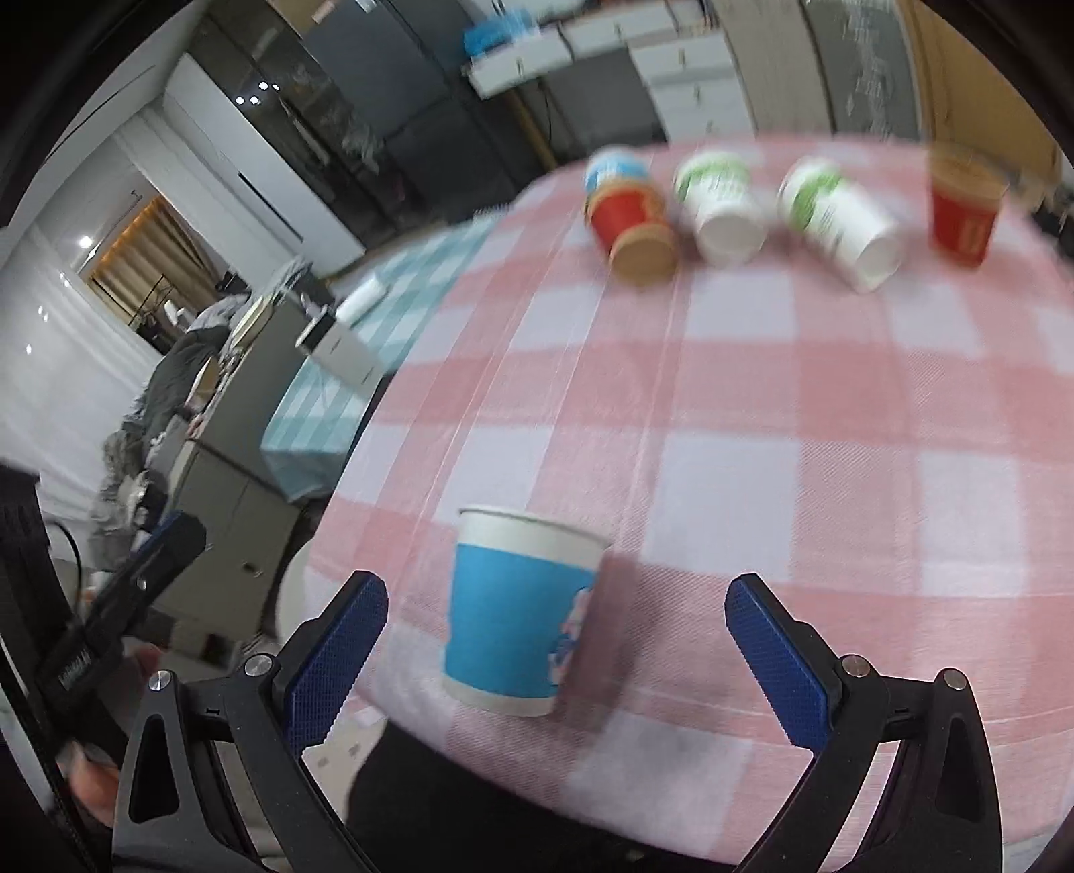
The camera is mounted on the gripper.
The straight-line distance between the pink checked cloth near column 878, row 452 and the cup near column 523, row 580 is 19 cm.
The real-world width of the cup near column 523, row 580 is close to 6 cm.
The camera depth at the cup near column 523, row 580 is 16 cm.
